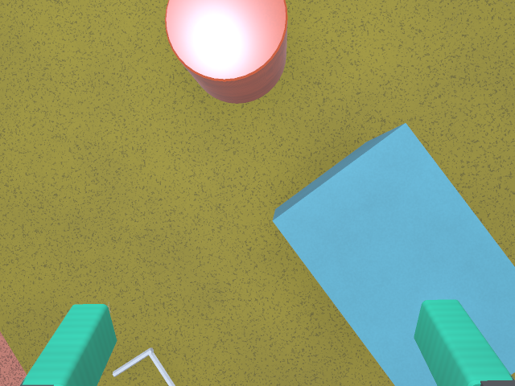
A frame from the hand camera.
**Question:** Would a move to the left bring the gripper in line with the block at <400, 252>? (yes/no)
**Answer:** no

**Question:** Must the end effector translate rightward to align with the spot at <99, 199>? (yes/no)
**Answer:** no

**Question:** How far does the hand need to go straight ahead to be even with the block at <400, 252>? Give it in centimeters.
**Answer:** ~3.9 cm

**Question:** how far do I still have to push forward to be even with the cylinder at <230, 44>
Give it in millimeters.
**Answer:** ~93 mm

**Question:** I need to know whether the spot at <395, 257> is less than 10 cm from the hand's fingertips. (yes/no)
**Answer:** yes

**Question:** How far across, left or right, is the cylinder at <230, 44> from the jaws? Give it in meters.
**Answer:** left 0.014 m

